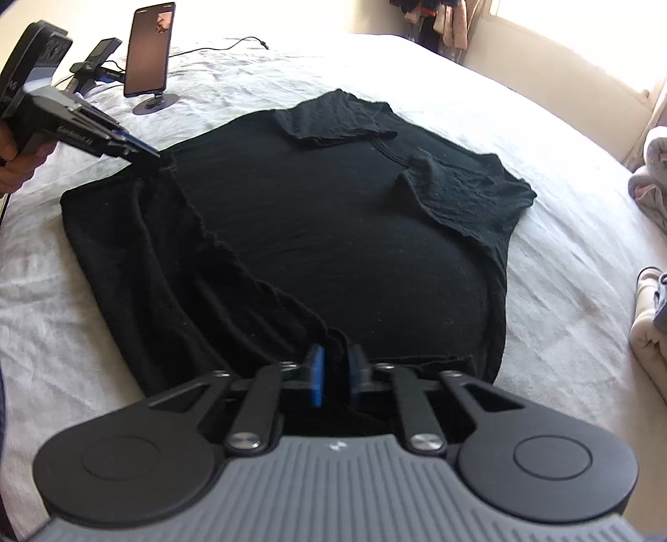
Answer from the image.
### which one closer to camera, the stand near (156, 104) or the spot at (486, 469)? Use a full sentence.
Of the stand near (156, 104) and the spot at (486, 469), the shallower in depth is the spot at (486, 469).

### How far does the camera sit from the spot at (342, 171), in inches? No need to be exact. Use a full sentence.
The z-distance from the camera to the spot at (342, 171) is 12 inches.

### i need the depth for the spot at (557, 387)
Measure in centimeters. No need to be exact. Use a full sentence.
Relative to the camera, the spot at (557, 387) sits at a depth of 17 centimeters.

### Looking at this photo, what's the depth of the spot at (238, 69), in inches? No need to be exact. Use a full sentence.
Along the camera's viewing axis, the spot at (238, 69) is 22 inches out.

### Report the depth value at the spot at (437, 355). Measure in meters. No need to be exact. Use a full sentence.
In camera coordinates, the spot at (437, 355) has a depth of 0.18 meters.

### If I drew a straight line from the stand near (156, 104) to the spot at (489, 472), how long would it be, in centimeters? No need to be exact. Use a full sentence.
The stand near (156, 104) and the spot at (489, 472) sit about 58 centimeters from each other.

